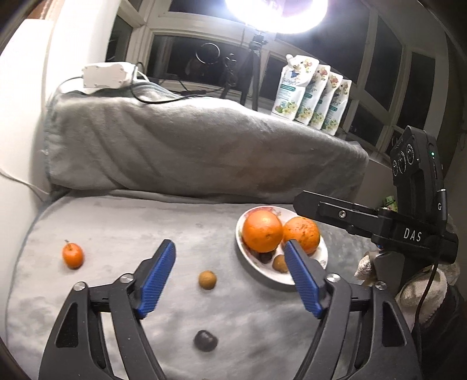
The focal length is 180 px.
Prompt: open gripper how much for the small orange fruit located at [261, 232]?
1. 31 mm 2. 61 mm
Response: 2. 61 mm

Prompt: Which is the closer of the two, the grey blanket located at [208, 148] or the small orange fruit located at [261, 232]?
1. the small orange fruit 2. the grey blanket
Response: 1. the small orange fruit

